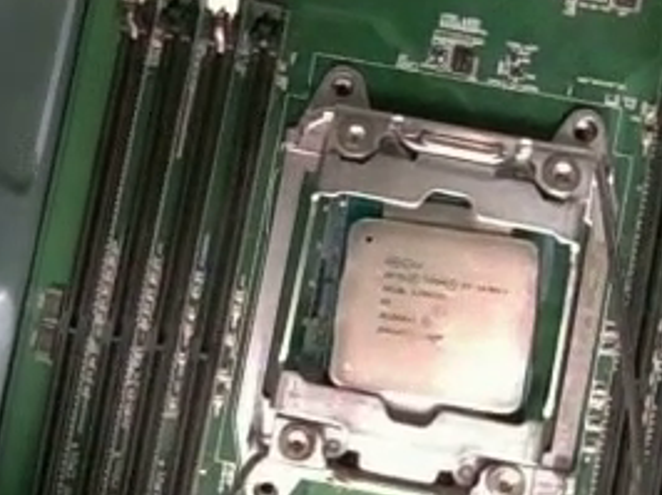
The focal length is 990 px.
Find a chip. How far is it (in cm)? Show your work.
Position in the image: (436, 314)
Endpoints: (339, 306), (534, 330)
Size in pixels = sqrt((534 - 339)^2 + (330 - 306)^2) = 196 px
Real size ≈ 4.3 cm
Depth = focal length * real size / size in pixels = 990 * 4.3 / 196 = 21.7 cm
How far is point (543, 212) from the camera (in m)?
0.217
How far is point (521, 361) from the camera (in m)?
0.213
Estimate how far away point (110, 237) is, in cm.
22.8
